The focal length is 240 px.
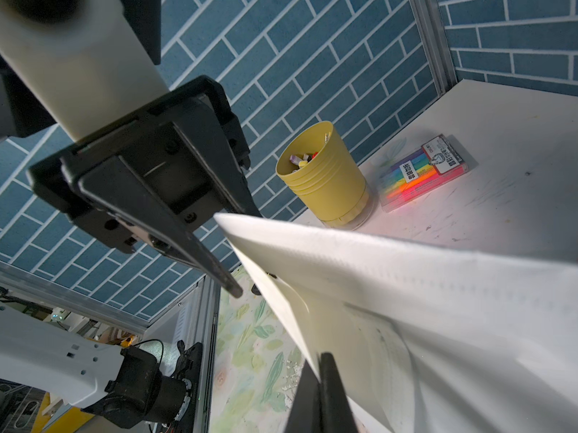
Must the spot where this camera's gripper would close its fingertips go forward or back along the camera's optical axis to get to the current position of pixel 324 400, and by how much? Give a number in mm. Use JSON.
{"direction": "back", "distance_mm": 26}

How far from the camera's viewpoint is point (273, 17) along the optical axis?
1.533 ft

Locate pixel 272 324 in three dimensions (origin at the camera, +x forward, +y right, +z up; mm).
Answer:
(436, -27, -181)

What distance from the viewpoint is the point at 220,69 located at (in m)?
0.496

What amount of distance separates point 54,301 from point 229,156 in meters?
0.782

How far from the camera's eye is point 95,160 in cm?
11.4

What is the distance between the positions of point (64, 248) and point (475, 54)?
3.166 feet

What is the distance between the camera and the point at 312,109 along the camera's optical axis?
55.4 centimetres

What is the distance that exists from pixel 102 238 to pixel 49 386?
1.044 feet

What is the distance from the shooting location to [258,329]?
452 millimetres

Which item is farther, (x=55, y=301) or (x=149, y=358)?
(x=55, y=301)

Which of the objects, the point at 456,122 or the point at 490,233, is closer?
the point at 490,233

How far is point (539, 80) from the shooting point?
362 millimetres

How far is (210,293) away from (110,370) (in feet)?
0.928

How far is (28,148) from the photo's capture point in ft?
1.668

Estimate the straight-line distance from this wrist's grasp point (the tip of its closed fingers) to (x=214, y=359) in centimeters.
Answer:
47.1

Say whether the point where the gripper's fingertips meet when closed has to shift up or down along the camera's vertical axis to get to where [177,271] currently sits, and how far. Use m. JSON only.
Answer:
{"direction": "down", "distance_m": 0.092}

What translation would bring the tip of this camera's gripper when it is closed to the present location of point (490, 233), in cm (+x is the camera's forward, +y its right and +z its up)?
(19.0, 24.5, 3.4)

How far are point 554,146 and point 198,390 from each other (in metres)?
0.668

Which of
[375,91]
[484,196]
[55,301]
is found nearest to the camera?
[484,196]

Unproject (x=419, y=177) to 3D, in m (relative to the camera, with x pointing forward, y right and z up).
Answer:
(0.394, 0.222, 0.061)

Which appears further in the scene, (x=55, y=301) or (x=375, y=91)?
(x=55, y=301)

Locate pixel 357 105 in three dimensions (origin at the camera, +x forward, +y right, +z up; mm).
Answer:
(563, 164, 240)

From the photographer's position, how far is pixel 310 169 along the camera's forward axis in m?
0.361

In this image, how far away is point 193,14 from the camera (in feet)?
1.483

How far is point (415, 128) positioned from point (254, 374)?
0.540 m

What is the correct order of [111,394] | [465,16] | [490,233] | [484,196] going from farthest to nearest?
[465,16], [111,394], [484,196], [490,233]
